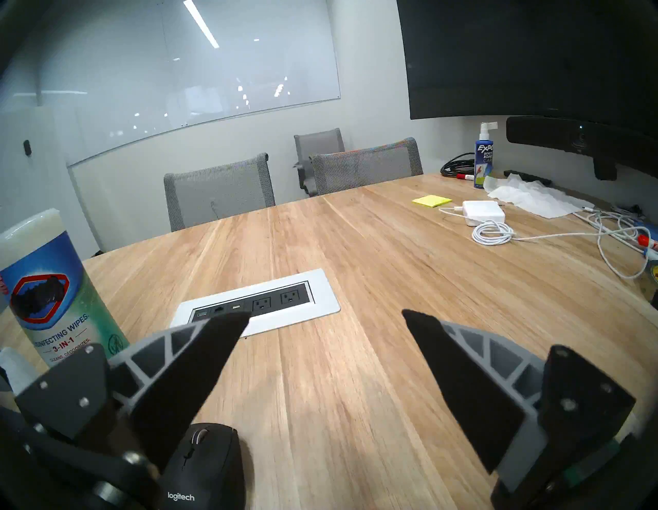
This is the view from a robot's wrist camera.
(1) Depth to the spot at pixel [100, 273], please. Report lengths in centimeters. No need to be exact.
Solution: 59 centimeters
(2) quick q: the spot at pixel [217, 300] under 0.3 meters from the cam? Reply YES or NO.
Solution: NO
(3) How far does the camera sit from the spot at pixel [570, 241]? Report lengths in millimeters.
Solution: 374 millimeters
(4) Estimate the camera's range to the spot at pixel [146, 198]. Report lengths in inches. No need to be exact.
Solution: 88 inches
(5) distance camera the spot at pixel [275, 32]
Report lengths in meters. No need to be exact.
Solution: 2.00 meters
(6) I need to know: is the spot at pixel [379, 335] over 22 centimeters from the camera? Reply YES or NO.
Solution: YES
